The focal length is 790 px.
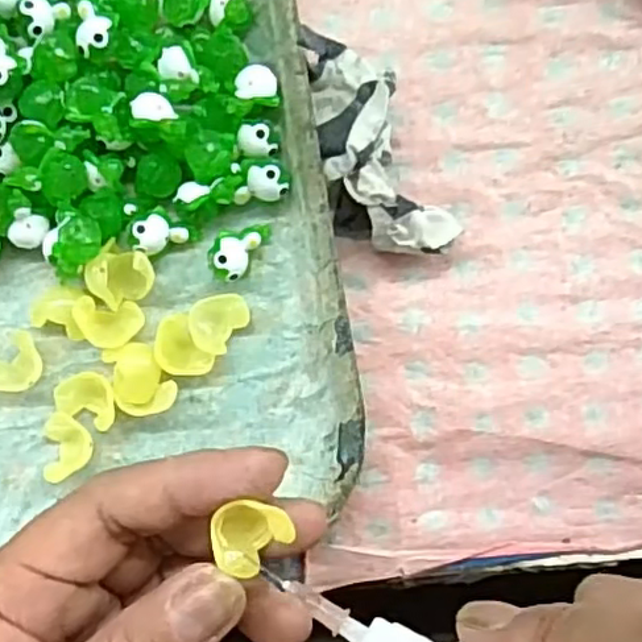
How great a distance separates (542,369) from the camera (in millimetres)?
298

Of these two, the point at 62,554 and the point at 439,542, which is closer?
the point at 62,554

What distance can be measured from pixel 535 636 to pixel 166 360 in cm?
15.7

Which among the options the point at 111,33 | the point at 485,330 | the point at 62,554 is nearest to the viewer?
the point at 62,554

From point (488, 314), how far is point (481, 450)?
5.1 centimetres

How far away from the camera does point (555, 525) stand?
0.301m

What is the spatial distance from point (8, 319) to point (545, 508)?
8.33 inches

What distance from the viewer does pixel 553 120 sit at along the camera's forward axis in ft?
1.003

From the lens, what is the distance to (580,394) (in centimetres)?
29.9

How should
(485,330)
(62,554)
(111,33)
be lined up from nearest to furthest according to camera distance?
(62,554) < (111,33) < (485,330)

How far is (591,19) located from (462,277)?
11.0cm

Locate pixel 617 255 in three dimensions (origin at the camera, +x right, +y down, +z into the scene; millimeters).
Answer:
(111, -24, 305)

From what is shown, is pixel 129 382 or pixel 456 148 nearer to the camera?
pixel 129 382

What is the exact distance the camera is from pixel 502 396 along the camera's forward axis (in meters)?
0.296

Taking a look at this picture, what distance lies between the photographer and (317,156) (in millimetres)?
275

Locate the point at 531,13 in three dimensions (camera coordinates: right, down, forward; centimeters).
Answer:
(7.8, -11.5, 30.6)

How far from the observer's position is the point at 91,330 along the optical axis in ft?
0.895

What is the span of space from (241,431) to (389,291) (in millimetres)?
75

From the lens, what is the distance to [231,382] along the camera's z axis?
283 mm

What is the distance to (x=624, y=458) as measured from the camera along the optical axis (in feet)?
0.982

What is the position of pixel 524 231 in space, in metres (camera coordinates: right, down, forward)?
(0.075, -0.033, 0.301)

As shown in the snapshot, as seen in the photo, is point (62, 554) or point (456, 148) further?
point (456, 148)

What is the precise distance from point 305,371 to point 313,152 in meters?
0.077
